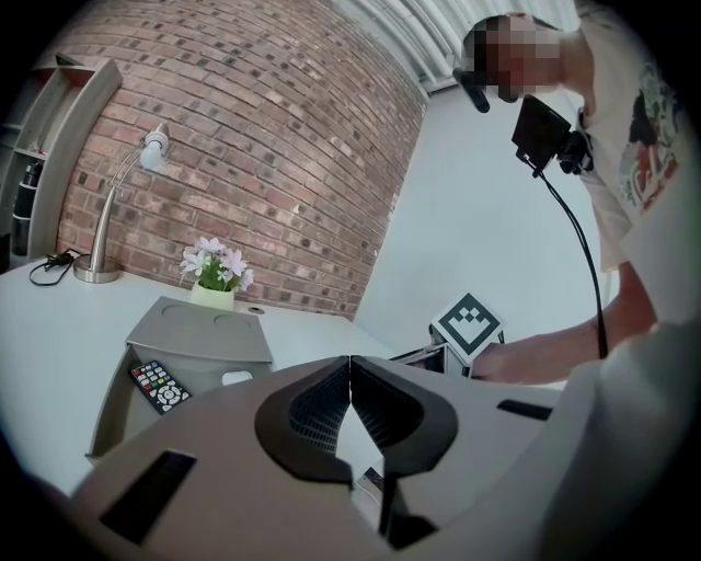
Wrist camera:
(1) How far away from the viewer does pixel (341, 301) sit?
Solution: about 87 centimeters
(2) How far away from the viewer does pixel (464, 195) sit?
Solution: about 69 centimeters
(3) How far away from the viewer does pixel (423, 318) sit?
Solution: about 72 centimeters
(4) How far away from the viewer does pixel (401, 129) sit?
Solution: about 82 centimeters
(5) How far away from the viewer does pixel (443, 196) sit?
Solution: about 77 centimeters
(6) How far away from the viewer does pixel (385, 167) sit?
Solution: about 82 centimeters
